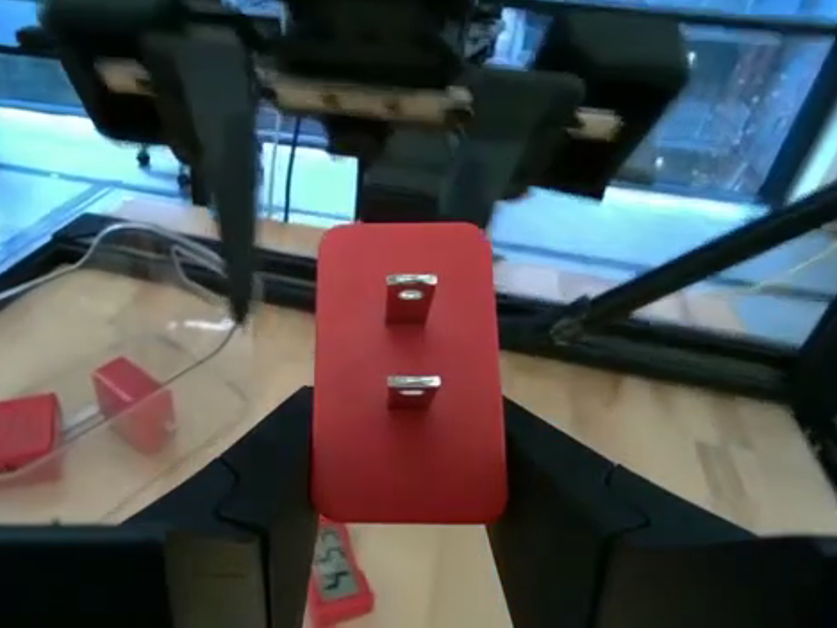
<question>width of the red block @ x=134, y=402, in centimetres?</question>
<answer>4.0cm or so.</answer>
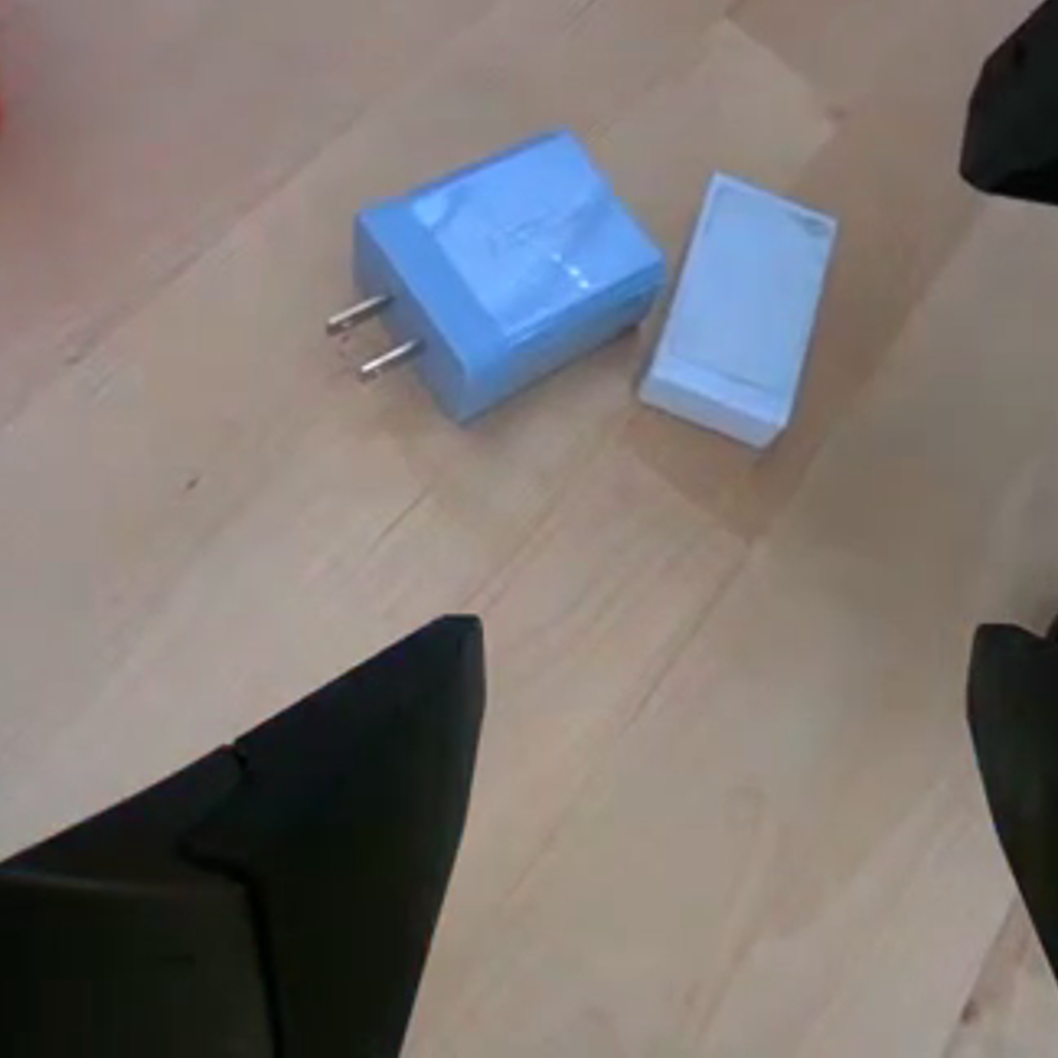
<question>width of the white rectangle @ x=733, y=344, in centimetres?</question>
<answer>3.5cm or so.</answer>
